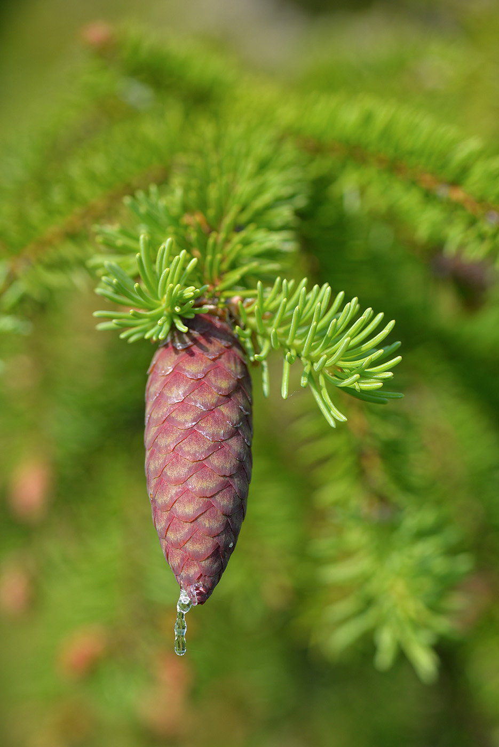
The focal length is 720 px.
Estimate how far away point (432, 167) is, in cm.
15.0
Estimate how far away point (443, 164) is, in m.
0.149
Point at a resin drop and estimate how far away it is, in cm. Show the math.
Pixel: (181, 623)
Edges: (179, 655), (183, 589)
Size in pixels = sqrt((183 - 179)**2 + (655 - 589)**2) = 66 px
Actual size ~ 1.0 cm
Depth = focal length * actual size / size in pixels = 720 * 1.0 / 66 = 10.9 cm
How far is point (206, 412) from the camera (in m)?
0.107
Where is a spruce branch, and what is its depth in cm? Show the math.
Pixel: (319, 341)
Edges: (239, 301), (400, 395)
Size in pixels = sqrt((400 - 239)**2 + (395 - 301)**2) = 186 px
Actual size ~ 2.8 cm
Depth = focal length * actual size / size in pixels = 720 * 2.8 / 186 = 10.8 cm
